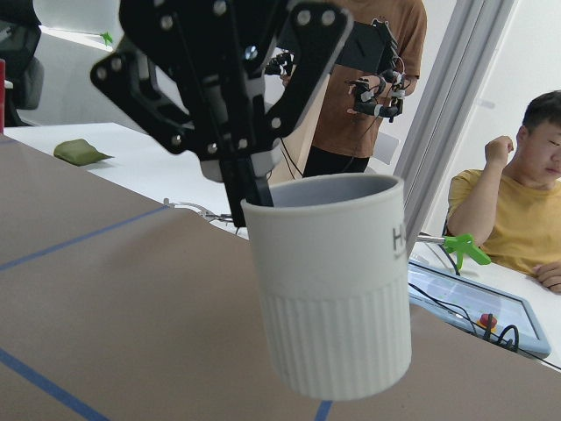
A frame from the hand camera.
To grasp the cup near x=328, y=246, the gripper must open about 7.2 centimeters.
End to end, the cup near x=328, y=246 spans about 12.0 centimeters.
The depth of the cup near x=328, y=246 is 17.1 centimeters.
